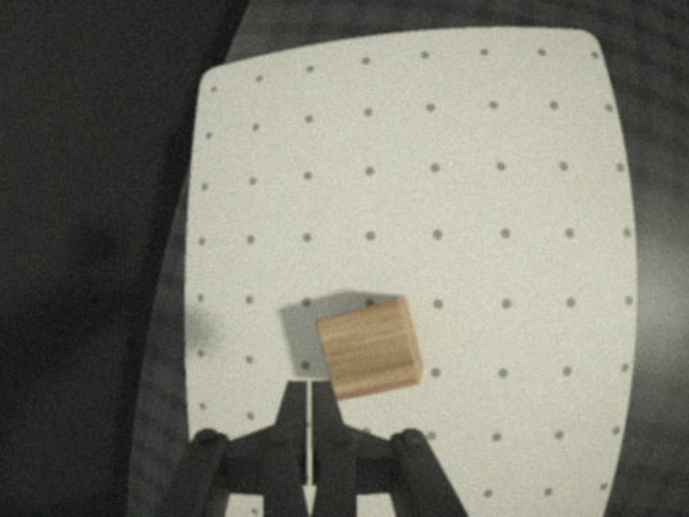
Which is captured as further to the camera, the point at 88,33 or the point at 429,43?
the point at 88,33

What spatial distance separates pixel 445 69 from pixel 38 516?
963 millimetres

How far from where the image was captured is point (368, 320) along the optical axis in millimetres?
213

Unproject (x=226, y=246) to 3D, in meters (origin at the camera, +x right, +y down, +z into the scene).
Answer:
(-0.095, -0.010, 0.297)

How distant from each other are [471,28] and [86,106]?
53.3 centimetres

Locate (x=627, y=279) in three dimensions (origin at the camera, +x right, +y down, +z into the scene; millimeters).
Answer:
(199, 14, 218)

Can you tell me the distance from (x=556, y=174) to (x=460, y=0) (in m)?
0.164

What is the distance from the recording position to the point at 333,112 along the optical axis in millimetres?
281

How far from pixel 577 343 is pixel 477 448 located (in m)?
0.100

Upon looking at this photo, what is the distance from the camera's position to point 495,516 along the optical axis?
0.228m

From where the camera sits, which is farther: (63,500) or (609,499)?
(63,500)

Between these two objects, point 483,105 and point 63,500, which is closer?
point 483,105

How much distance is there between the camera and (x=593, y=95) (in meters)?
0.229

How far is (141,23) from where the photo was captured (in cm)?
49.4

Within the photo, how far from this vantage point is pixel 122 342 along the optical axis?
0.665 meters

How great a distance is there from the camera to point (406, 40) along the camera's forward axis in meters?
0.269

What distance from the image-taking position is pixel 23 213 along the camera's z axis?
15.90 inches
